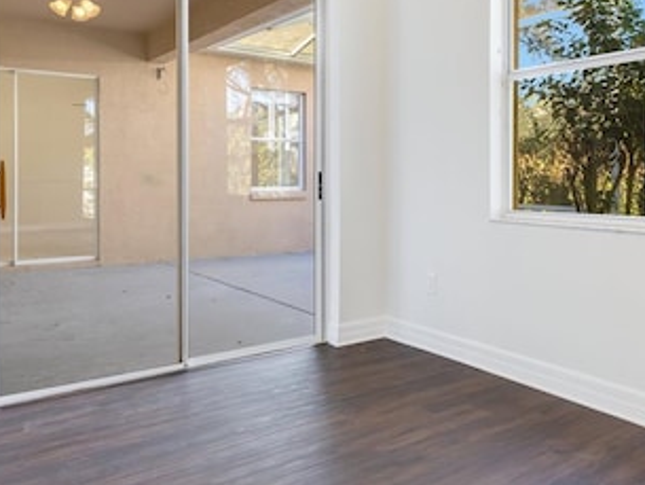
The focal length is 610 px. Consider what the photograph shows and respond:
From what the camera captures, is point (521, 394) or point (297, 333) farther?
point (297, 333)

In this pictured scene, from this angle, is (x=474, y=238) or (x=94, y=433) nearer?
(x=94, y=433)

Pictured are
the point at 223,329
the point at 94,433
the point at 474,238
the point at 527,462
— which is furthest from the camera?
the point at 223,329

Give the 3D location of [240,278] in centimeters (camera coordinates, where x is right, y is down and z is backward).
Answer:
(-54, 24, -432)

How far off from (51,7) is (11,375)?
2014 mm

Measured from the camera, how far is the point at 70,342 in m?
4.05

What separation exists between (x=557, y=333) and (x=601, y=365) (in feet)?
0.94

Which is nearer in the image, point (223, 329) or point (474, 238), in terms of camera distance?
point (474, 238)

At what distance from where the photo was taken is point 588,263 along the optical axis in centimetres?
286

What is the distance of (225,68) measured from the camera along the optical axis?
3.81 meters

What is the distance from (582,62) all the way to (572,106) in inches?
9.4

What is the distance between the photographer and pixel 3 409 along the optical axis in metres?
3.19

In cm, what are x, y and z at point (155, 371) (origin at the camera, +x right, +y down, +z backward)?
(-91, 71, -365)

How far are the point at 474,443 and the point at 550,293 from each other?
37.7 inches

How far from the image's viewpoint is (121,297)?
455 centimetres

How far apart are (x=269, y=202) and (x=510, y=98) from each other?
1.71 metres

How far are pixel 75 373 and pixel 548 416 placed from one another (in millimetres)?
2502

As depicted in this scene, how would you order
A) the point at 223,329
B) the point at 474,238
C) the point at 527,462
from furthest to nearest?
the point at 223,329
the point at 474,238
the point at 527,462

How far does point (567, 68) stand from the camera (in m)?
3.00

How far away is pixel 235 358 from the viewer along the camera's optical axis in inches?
152

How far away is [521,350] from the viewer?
324 cm

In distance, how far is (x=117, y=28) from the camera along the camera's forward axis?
3.77 m

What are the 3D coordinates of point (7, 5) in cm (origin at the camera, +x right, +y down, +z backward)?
(-153, -118, -319)
